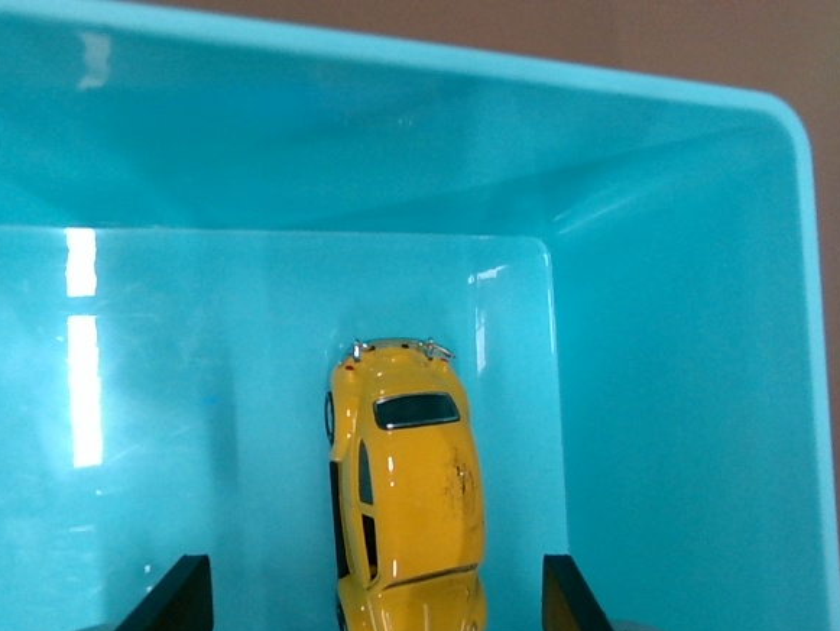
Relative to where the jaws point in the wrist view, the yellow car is 2cm up.
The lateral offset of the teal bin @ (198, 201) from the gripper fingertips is 5cm to the left.
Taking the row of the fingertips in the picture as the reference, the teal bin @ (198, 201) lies above it.
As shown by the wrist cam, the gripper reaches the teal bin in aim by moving up.
